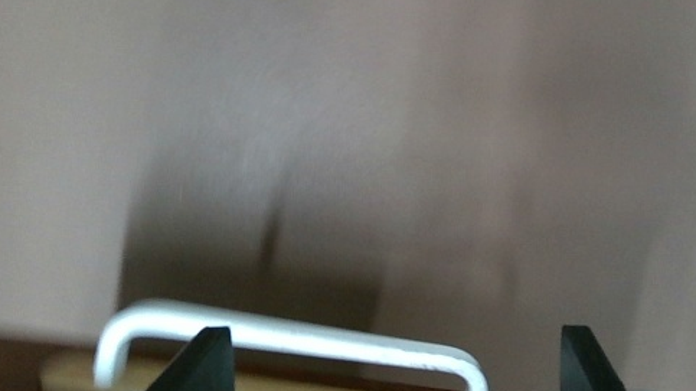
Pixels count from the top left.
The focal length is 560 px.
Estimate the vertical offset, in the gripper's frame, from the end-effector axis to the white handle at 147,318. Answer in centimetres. Down: 3.7 centimetres
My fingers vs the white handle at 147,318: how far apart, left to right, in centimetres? Left: 12.6 centimetres
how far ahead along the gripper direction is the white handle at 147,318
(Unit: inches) 3.9 inches
